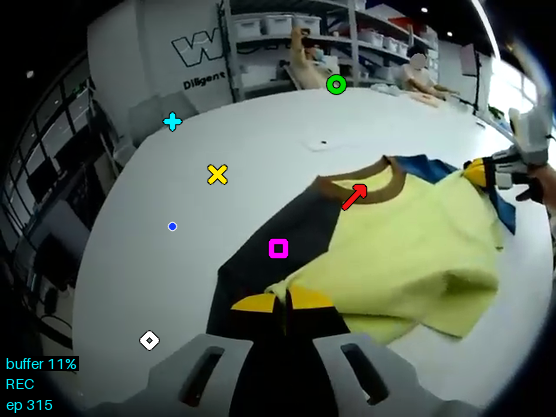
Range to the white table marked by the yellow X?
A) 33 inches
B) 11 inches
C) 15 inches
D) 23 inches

B

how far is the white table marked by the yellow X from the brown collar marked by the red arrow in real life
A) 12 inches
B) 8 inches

B

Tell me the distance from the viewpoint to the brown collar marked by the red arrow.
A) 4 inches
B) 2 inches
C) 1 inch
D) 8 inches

D

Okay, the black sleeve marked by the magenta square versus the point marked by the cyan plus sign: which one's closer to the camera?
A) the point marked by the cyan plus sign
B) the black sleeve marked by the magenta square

B

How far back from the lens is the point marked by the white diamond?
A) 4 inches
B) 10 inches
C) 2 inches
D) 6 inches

A

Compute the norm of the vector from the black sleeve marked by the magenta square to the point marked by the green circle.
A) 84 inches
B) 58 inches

B

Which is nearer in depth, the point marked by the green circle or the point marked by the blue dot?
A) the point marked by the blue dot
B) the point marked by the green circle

A

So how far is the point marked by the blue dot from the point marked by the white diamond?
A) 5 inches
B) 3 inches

A

